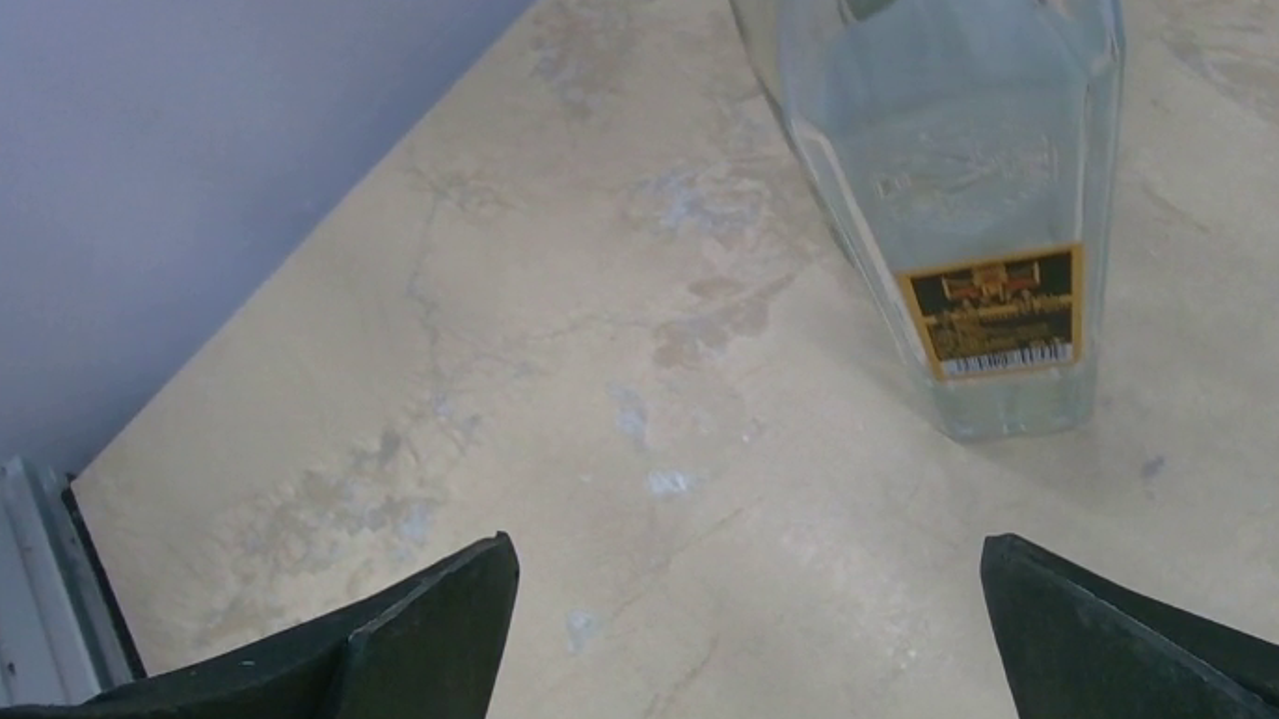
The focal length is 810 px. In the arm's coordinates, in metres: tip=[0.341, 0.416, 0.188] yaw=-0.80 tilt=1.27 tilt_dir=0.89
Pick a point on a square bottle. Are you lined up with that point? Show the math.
Square bottle: at (963, 136)
Going straight down, the gripper lands at: (913, 675)
Error right in the picture ≈ 0.048 m
Error up in the picture ≈ 0.074 m
Picture right, in the arm's axes = (cos(yaw), sin(yaw)) = (cos(-0.80), sin(-0.80)) = (0.697, -0.717)
Picture up, in the arm's axes = (-sin(yaw), cos(yaw)) = (0.717, 0.697)
Move = error right × picture right + error up × picture up = 0.048 × (0.697, -0.717) + 0.074 × (0.717, 0.697) = (0.087, 0.017) m
New position = tip + move = (0.341, 0.416) + (0.087, 0.017) = (0.428, 0.433) m
Length of the move = √(0.087² + 0.017²) = 0.089 m
Lined up (within 0.02 m)? 0.089 ≥ 0.02, so no
